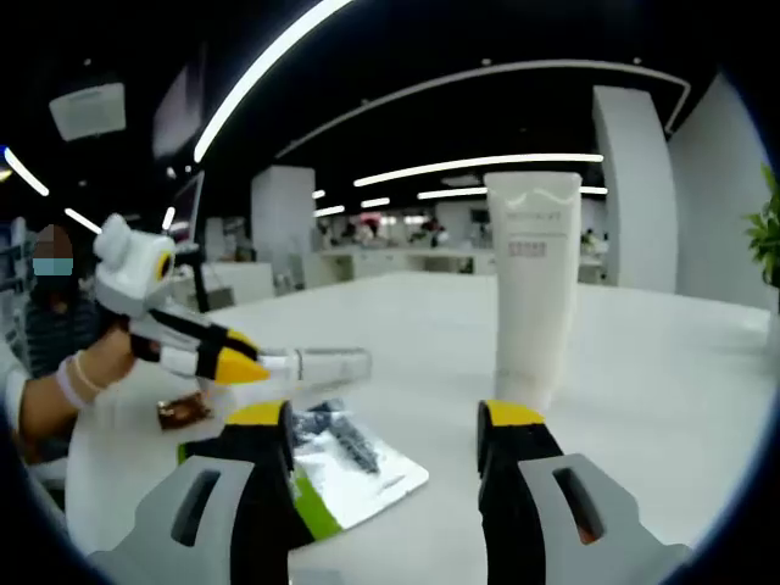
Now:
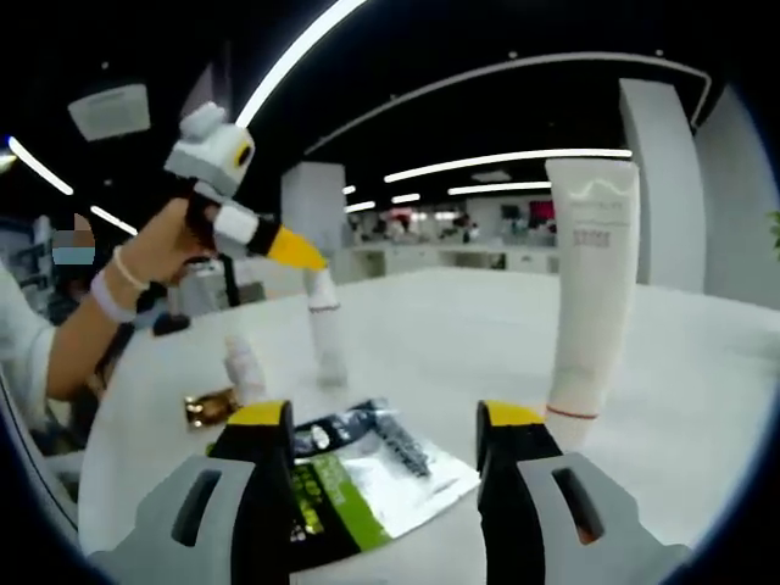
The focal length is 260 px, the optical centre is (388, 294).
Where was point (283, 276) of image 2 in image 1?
[252, 281]
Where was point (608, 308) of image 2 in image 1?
[546, 315]
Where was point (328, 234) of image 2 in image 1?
[297, 239]
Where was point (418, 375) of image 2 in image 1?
[374, 379]
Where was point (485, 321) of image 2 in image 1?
[444, 325]
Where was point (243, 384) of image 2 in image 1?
[211, 388]
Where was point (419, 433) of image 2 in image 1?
[371, 432]
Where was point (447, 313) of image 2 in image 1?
[408, 318]
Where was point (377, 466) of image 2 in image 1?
[330, 463]
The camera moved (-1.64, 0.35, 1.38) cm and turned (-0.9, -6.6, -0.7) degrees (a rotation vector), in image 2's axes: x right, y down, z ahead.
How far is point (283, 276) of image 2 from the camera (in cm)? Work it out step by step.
Match in image 1: (252, 281)
Lens distortion: too large to triangulate
Depth by eye ≈ 211.2 cm
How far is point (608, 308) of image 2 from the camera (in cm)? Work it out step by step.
Match in image 1: (546, 315)
Lens distortion: too large to triangulate
Depth by eye ≈ 10.4 cm
